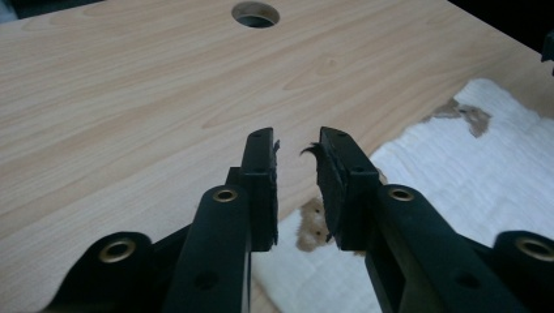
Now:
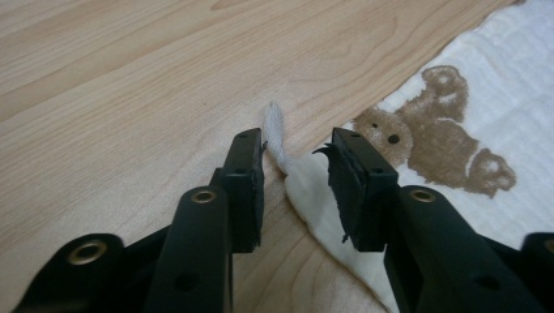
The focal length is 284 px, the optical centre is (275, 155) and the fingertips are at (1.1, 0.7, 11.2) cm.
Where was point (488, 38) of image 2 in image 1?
[403, 147]
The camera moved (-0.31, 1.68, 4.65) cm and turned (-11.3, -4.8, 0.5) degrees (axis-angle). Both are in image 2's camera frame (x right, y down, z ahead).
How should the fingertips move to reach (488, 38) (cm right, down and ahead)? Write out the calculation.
Same point in image 1: (403, 147)
Lens distortion: small
Corrected for the turn = (403, 147) rotated by (11.3, 4.8, -0.5) degrees = (436, 87)
Disparity in x = 436 - 488 = -52 px
Pixels from centre = 436 - 275 = 161 px
Depth = (focal length · move right - pixels from centre · move ahead) / disparity = (284 · (-0.31) - 161 · 4.65) / (-52) = (-88.04 - 748.65) / (-52) = -836.69 / (-52) = 16.1 cm
Right of the camera ≈ 12.2 cm
Down from the camera ≈ -6.8 cm
Offset = (right, down, depth) - fingertips = (12.2, -6.8, 16.1) - (1.1, 0.7, 11.2) = (11.1, -7.5, 4.9) cm
Between the fingers? no
